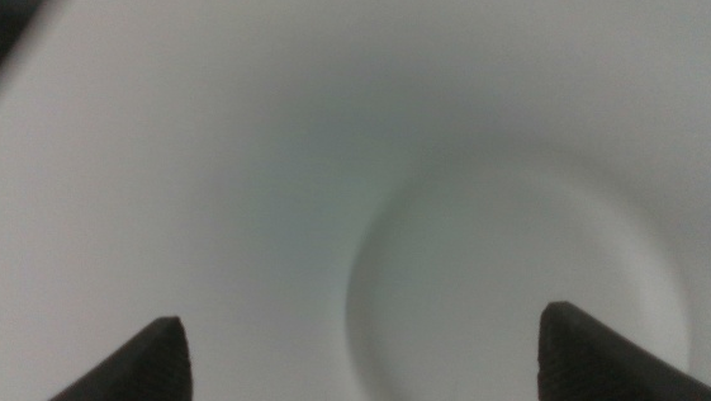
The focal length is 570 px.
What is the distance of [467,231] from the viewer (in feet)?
1.081

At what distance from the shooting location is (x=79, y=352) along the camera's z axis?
279 millimetres

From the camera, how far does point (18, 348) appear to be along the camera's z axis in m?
0.274

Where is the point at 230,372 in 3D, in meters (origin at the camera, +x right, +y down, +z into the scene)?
(-0.063, 0.086, 0.289)

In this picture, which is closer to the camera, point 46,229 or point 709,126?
point 46,229

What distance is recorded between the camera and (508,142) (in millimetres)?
346

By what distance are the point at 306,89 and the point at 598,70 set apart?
0.191 m

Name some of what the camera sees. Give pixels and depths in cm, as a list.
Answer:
- white bowl (516, 293): 32.8 cm

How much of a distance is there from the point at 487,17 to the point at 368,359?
0.229 metres

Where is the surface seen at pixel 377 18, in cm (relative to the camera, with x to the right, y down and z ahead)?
(1.3, -11.4, 36.0)

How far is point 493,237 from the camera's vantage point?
1.087 feet

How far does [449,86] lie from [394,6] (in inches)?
2.49

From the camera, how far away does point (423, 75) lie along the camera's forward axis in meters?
0.352

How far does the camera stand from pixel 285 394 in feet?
0.951

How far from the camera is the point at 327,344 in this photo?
0.989 feet

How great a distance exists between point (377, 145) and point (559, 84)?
0.128 metres
